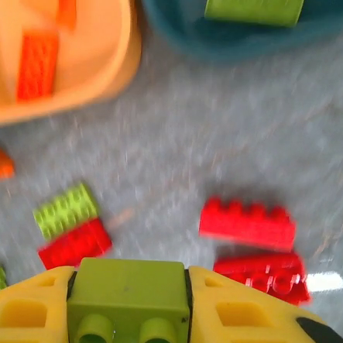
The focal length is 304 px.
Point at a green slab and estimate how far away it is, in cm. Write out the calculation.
Location: (256, 1)
Endpoints: (205, 6), (302, 6)
Span in the image = 302 − 205 = 97 px
Physical span ≈ 6.5 cm
Distance = focal length × physical span / span in the image = 304 × 6.5 / 97 = 20.4 cm
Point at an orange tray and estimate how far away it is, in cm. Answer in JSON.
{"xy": [114, 63], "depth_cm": 19.6}
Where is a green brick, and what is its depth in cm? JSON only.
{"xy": [126, 299], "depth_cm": 7.4}
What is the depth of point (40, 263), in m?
0.310
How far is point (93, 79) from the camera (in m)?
0.268
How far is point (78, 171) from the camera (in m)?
0.286
